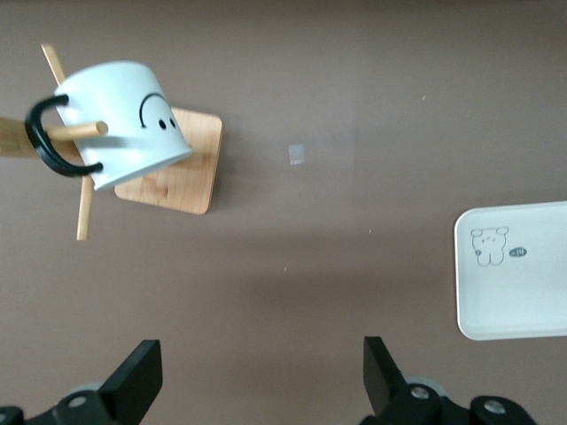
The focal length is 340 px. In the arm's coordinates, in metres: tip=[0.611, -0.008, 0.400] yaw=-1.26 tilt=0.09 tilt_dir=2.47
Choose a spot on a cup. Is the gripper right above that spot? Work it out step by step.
Cup: pixel (117, 93)
Where the gripper would land: (297, 220)
Gap right in the image ≈ -0.137 m
Gap up in the image ≈ 0.149 m
Image right, in the arm's axes = (cos(yaw), sin(yaw)) = (cos(-1.26), sin(-1.26)) = (0.306, -0.952)
Image up, in the arm's axes = (-sin(yaw), cos(yaw)) = (0.952, 0.306)
Move = gap right × image right + gap up × image up = -0.137 × (0.306, -0.952) + 0.149 × (0.952, 0.306) = (0.100, 0.176) m
Goal = tip + move = (0.611, -0.008) + (0.100, 0.176) = (0.711, 0.168) m
Length of the move = √(0.100² + 0.176²) = 0.202 m
Lined up (within 0.02 m)? 0.202 ≥ 0.02, so no
